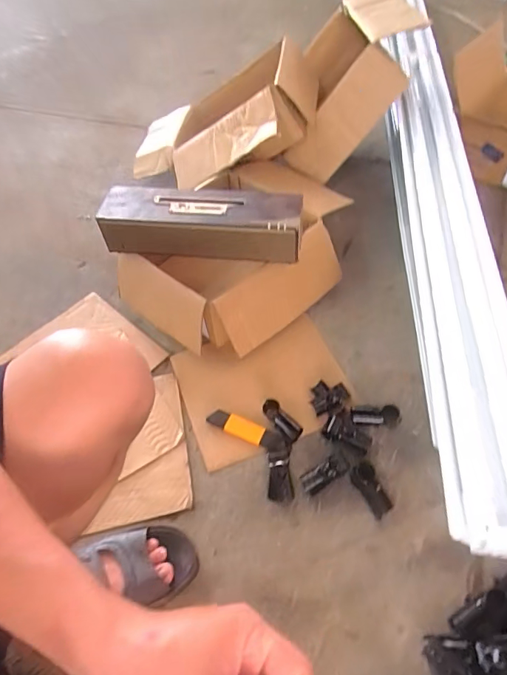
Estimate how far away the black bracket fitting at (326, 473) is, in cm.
70.4
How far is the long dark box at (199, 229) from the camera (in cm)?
84.1
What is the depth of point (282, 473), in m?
0.695
